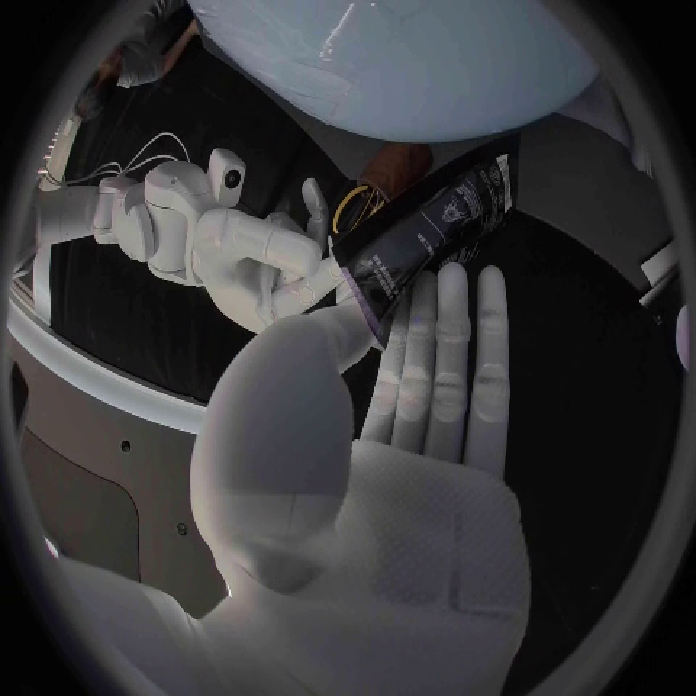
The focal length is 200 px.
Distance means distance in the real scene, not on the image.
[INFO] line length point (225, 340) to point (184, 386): 0.47 m
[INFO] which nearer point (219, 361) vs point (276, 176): Point (276, 176)
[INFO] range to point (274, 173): 0.82 m
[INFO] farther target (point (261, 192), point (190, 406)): Point (190, 406)
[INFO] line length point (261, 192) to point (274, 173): 0.10 m
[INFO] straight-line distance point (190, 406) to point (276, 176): 1.37 m
